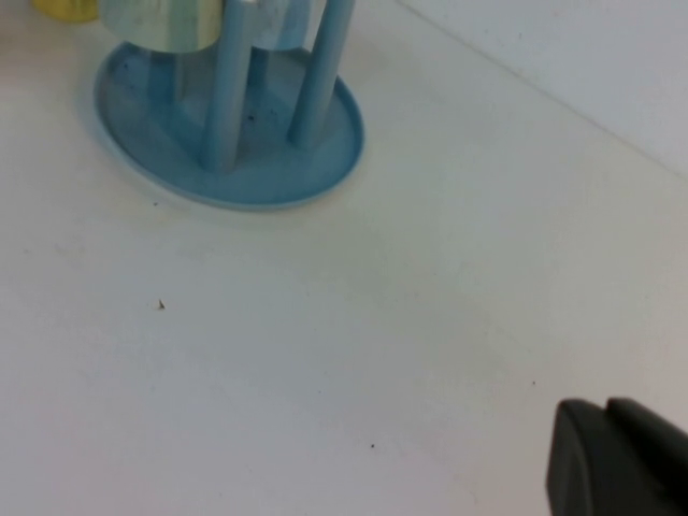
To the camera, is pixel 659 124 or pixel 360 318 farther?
pixel 659 124

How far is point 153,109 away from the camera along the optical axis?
45.2 centimetres

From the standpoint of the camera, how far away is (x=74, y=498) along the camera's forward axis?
11.79 inches

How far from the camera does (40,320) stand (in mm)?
344

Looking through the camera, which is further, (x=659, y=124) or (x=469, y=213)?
(x=659, y=124)

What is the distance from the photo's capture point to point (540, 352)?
420 millimetres

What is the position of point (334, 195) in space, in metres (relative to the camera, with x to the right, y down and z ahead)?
(-0.005, -0.054, 0.454)

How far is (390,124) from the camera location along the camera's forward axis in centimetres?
51.5

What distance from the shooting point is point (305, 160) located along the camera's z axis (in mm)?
464

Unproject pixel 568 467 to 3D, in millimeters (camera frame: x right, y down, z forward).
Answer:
(37, 32, 107)

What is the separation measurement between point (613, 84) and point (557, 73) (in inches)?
1.93

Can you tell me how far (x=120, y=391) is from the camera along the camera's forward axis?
1.093 ft

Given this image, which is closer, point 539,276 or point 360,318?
point 360,318

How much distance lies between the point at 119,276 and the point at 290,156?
153 mm

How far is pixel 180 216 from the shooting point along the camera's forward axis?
40.7 cm

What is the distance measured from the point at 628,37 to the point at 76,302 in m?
0.48

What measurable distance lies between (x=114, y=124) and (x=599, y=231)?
361 mm

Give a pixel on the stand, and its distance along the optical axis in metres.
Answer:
(324,151), 0.475 metres
